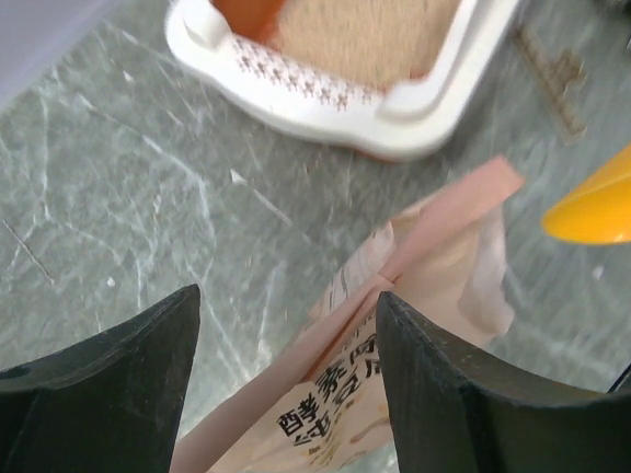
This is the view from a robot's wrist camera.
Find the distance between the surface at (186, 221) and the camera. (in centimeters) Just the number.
46.8
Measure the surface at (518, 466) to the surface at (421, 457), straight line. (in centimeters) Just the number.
4.3
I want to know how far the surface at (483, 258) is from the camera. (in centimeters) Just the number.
23.6
